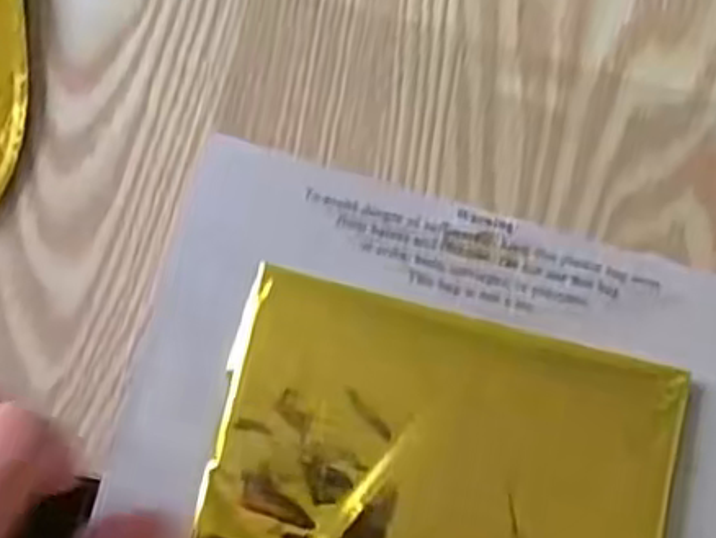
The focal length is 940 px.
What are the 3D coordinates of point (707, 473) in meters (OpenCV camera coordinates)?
(0.106, 0.063, 0.300)

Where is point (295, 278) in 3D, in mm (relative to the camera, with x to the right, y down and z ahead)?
(-20, 3, 293)

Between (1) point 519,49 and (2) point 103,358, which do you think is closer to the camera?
(2) point 103,358

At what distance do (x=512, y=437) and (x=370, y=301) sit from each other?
0.196ft

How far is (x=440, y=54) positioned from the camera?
32.3 cm

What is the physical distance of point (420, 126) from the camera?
12.48 inches

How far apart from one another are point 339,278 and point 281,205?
30mm

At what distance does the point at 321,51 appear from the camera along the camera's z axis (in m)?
0.318

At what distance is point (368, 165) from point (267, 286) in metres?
0.054

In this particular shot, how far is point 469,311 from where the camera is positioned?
29.9cm

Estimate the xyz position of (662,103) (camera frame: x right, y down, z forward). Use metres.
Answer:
(0.101, -0.055, 0.331)

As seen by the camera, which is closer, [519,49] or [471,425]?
[471,425]

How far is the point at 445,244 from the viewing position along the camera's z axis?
11.98 inches

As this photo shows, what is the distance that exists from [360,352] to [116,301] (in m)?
0.079

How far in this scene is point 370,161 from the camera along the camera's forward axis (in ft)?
1.021

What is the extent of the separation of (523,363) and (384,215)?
63 mm

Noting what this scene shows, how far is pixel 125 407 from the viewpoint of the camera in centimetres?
28.5

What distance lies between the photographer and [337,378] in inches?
11.46

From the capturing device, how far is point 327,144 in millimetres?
310

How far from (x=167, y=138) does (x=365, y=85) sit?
6.8cm

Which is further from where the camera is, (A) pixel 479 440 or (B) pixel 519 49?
(B) pixel 519 49
